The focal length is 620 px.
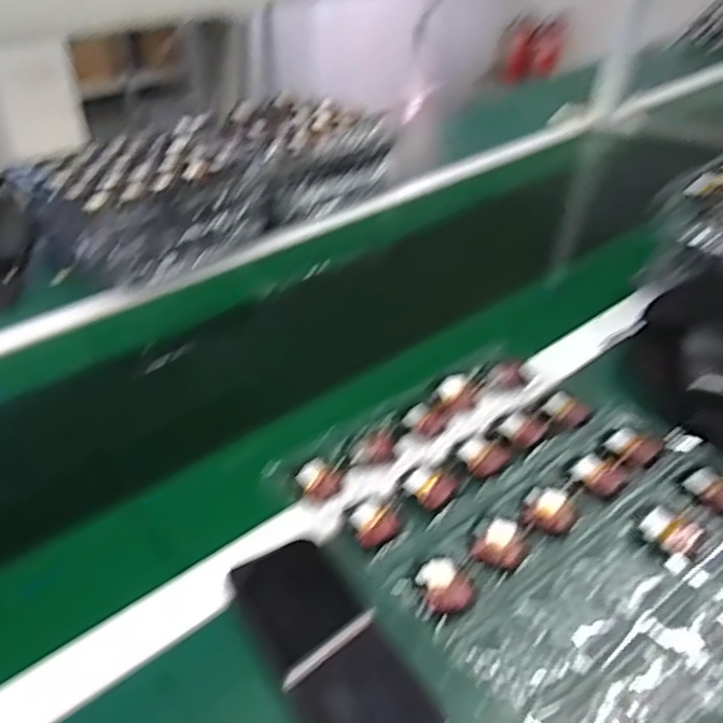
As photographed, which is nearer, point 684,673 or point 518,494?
point 684,673

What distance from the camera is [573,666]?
41.9 centimetres

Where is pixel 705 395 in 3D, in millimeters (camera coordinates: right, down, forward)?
(289, 32, 605)

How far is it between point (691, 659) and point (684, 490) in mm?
152

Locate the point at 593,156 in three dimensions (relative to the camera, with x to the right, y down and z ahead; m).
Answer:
(0.440, -0.404, 1.356)

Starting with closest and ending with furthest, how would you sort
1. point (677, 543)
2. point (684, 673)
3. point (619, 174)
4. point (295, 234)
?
point (684, 673)
point (677, 543)
point (295, 234)
point (619, 174)

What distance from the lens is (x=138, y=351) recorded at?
856 millimetres

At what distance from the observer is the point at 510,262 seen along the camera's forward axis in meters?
1.393

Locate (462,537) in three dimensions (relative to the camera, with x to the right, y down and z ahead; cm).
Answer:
(7.2, 13.5, 49.4)

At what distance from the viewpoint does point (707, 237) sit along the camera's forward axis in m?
0.719

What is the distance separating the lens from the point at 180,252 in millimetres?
814

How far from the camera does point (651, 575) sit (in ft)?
1.590

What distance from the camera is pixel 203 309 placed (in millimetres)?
943

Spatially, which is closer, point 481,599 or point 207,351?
point 481,599

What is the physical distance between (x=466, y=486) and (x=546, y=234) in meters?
0.991

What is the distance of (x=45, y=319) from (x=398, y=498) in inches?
21.94

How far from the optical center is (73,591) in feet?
2.339

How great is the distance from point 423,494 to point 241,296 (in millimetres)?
582

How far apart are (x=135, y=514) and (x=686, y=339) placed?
674 millimetres

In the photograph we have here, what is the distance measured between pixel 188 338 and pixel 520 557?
61.2cm

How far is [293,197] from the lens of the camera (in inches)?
38.65

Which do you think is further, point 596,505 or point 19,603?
point 19,603

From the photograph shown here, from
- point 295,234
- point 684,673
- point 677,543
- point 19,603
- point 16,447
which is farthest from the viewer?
point 295,234
